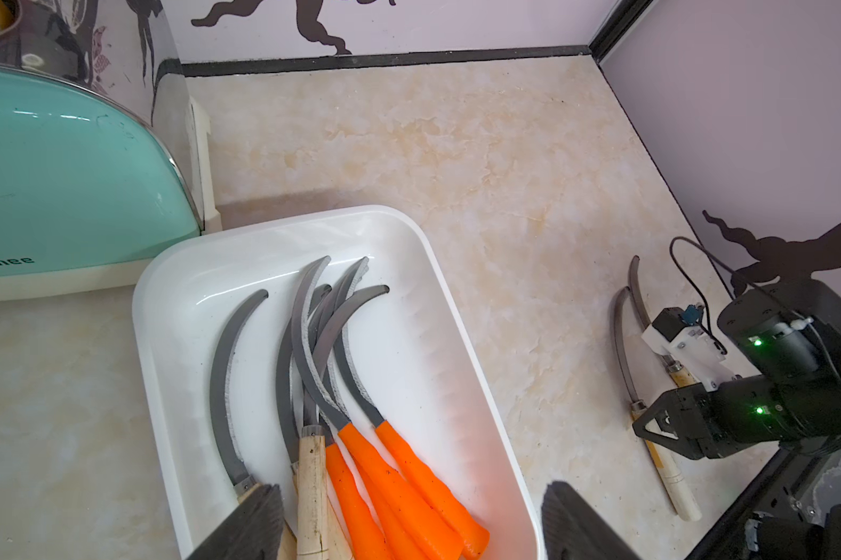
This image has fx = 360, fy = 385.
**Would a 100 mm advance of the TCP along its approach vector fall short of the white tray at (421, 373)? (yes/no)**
Yes

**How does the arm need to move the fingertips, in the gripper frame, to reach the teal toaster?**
214 mm left, 44 mm up, 150 mm forward

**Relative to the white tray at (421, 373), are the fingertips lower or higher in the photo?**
Lower

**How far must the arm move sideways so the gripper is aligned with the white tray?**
14 mm right

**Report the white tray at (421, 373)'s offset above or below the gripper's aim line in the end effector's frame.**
148 mm down

